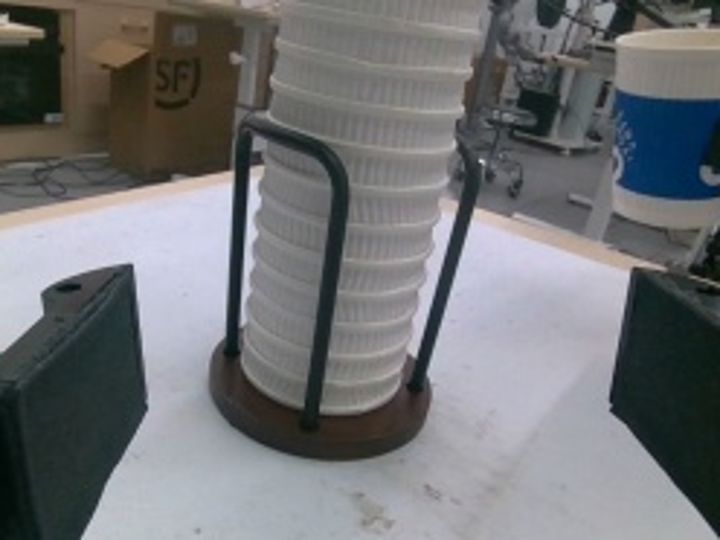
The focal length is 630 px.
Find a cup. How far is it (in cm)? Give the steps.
Pixel: (695, 76)
Edge pixels: (701, 228), (707, 31)
Span in pixels = √((707 - 701)² + (228 - 31)²) = 197 px
True span ≈ 10.2 cm
Distance = focal length · true span / span in pixels = 630 · 10.2 / 197 = 32.6 cm
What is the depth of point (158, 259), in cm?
42.3
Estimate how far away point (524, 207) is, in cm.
310.7
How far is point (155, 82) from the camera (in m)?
2.43
